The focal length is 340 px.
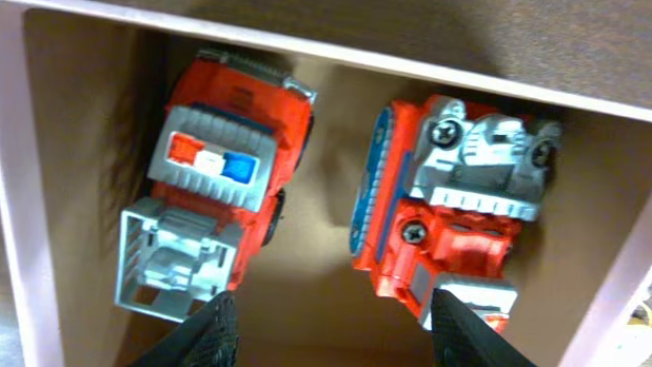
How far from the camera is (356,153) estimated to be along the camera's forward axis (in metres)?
0.192

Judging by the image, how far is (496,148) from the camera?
0.468 ft

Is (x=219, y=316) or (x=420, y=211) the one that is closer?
(x=219, y=316)

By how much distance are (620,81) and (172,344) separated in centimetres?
24.3

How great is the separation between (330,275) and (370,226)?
66 mm

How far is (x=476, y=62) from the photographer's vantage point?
180 millimetres

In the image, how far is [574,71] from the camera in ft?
0.603

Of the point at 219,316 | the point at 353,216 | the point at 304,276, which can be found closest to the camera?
the point at 219,316

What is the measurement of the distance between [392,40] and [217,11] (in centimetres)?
8.8

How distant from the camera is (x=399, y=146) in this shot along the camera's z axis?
15.6 cm

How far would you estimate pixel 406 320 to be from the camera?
0.234m

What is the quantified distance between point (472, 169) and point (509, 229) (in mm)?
31

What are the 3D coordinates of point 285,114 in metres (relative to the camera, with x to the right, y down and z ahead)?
(-0.016, -0.027, 0.134)

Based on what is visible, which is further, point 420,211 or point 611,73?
point 611,73

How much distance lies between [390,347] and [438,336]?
194 millimetres

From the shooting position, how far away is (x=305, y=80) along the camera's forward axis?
17.7cm

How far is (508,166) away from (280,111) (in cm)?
9.9

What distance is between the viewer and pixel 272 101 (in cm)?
13.2

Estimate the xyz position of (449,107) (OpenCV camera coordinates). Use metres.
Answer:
(0.050, -0.031, 0.138)

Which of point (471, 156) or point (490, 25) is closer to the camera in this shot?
point (471, 156)

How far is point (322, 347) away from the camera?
0.240 metres

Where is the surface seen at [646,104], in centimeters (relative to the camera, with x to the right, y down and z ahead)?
(18.1, -4.4, 19.2)

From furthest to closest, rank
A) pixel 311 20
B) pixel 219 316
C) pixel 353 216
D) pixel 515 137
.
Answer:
pixel 353 216 > pixel 311 20 > pixel 515 137 > pixel 219 316
